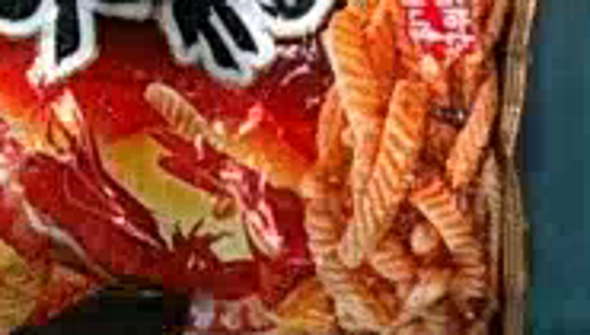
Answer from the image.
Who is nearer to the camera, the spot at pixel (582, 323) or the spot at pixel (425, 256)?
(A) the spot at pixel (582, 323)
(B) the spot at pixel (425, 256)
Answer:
B
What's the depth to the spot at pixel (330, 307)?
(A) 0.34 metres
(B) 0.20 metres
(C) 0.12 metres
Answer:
B
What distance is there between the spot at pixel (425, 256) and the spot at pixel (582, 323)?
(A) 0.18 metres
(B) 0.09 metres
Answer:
B
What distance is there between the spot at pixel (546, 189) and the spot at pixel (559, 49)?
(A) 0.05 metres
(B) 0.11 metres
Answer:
A
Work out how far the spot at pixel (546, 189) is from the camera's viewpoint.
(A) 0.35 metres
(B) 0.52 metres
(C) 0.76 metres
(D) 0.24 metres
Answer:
D
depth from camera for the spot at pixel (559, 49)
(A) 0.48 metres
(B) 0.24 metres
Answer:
B
